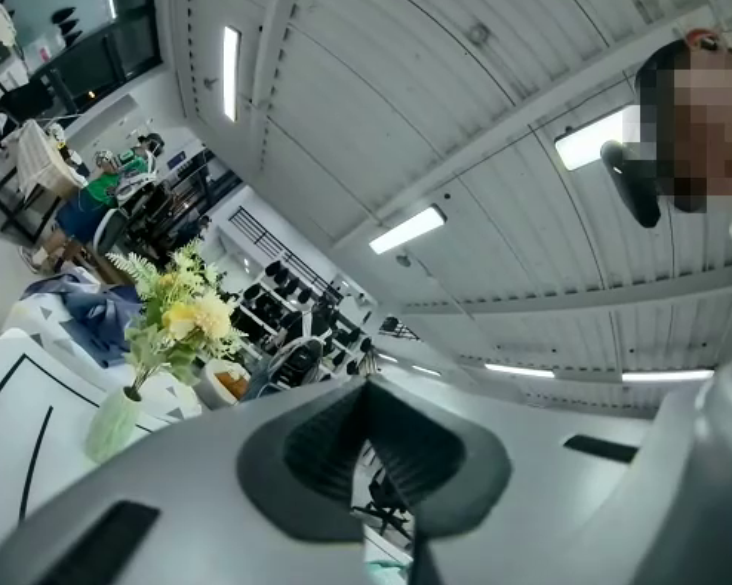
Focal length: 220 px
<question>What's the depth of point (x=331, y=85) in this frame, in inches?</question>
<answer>Point (x=331, y=85) sits about 59.2in away.</answer>
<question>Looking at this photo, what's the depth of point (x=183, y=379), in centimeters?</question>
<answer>I'd say 24.5cm.</answer>
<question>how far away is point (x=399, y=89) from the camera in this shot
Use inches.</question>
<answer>Looks like 51.3in.</answer>
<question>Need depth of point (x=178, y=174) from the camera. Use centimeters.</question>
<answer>Somewhere near 386.0cm.</answer>
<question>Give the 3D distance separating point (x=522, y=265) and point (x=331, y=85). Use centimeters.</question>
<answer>Close to 257.7cm.</answer>
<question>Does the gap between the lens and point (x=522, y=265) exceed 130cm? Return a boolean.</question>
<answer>True</answer>
